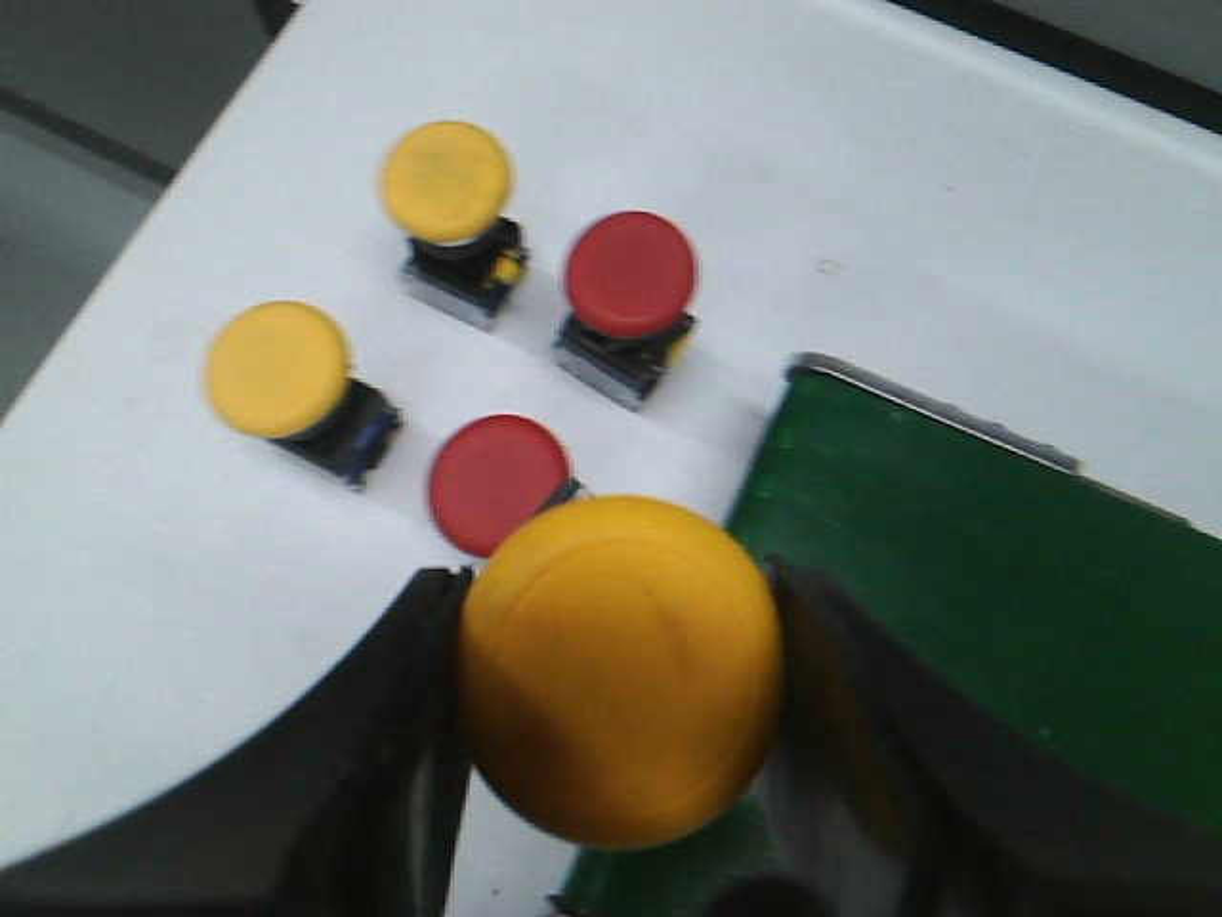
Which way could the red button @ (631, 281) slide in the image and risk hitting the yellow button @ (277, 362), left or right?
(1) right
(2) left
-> 2
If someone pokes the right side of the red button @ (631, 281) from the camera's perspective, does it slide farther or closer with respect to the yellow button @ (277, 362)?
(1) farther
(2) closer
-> 2
